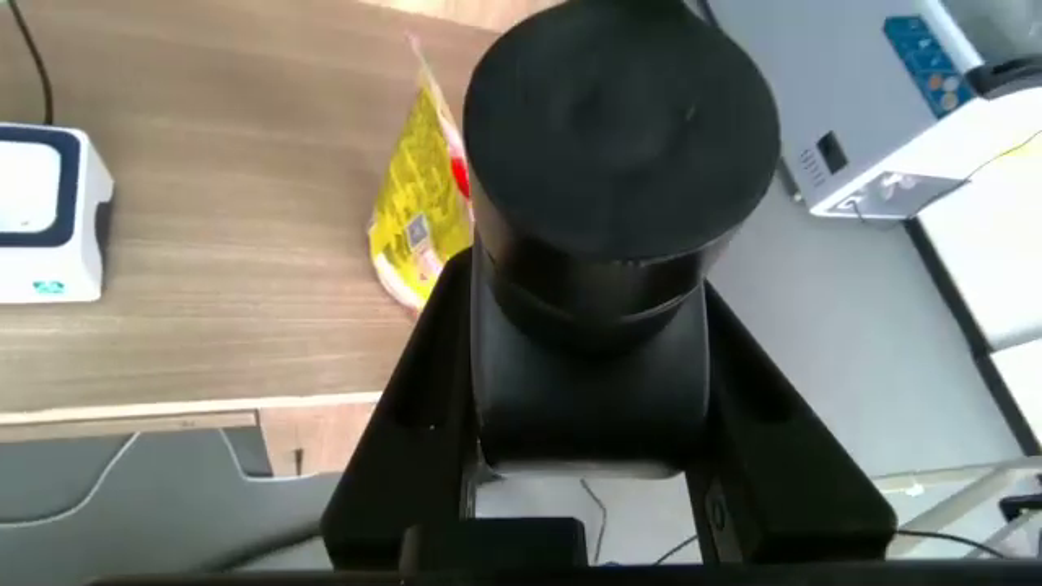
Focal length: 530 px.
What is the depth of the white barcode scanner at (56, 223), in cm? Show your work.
Actual size ≈ 12.8 cm
Edges: (56, 127), (56, 301)
Apparent size = 301 - 127 = 174 px
Depth = focal length * actual size / apparent size = 530 * 12.8 / 174 = 39.0 cm
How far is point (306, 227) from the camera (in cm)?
49.7
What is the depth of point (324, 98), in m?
0.55
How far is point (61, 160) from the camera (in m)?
0.38
